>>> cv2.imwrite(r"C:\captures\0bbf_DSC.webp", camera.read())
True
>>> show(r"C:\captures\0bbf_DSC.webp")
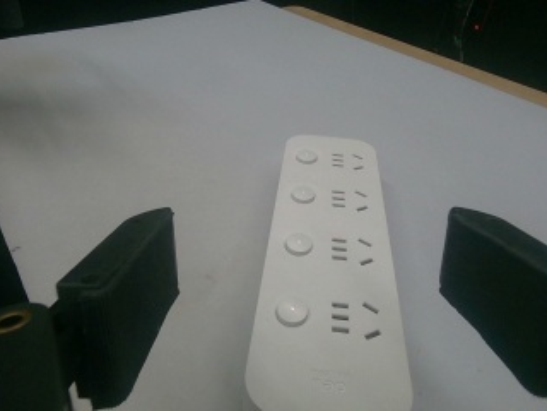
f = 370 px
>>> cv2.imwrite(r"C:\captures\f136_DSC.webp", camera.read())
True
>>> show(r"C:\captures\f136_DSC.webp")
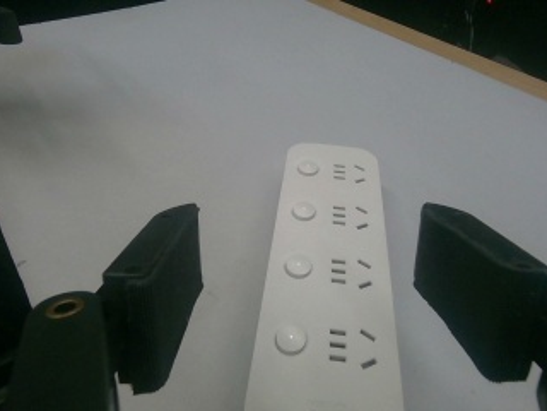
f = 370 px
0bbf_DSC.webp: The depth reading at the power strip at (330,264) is 192 mm.
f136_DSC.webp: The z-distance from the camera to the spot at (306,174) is 257 mm.
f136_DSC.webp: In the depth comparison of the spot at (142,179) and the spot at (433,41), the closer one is the spot at (142,179).
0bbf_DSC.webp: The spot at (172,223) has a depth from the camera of 92 mm.
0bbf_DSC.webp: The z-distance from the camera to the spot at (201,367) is 182 mm.
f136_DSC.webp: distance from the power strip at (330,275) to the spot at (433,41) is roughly 449 mm
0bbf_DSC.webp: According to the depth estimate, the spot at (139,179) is 288 mm from the camera.
